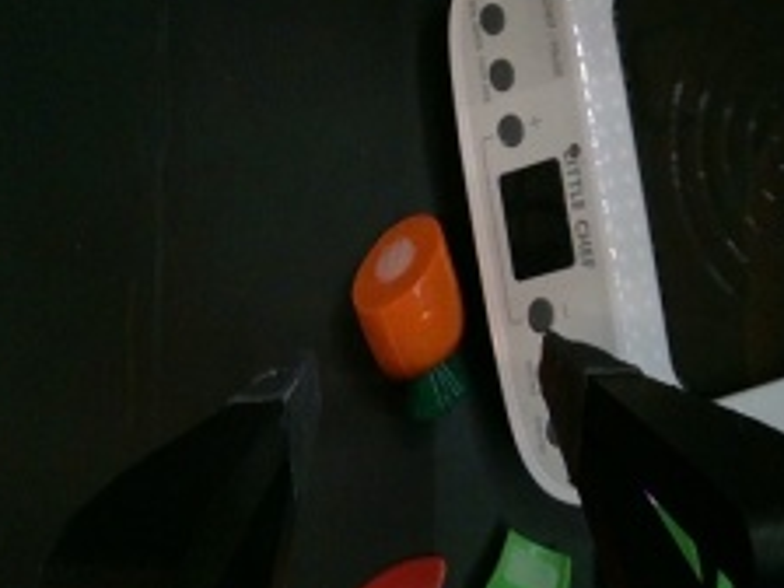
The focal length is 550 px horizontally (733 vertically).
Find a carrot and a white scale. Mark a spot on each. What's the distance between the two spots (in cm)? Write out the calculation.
Carrot: pixel (404, 295), depth ≈ 17.8 cm
White scale: pixel (705, 141), depth ≈ 18.9 cm
Offset in the image plane ≈ 11.2 cm
Depth offset = 18.9 - 17.8 = 1.1 cm
Total distance = √(offset in the image plane² + depth offset²) = √(11.2² + 1.1²) = 11.3 cm
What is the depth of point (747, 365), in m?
0.19
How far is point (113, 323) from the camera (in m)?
0.20
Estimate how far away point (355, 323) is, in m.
0.21
